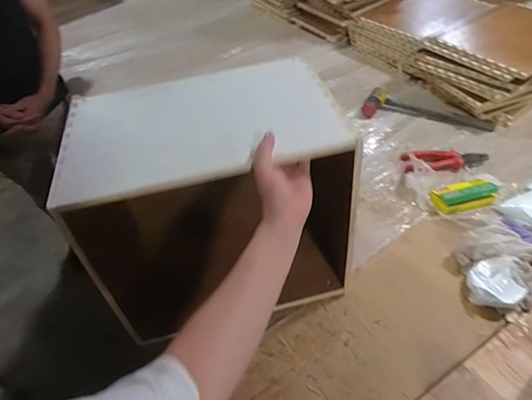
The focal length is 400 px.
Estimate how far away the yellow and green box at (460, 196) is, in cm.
84.2
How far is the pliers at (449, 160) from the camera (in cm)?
94.6
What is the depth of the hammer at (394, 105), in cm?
108.4
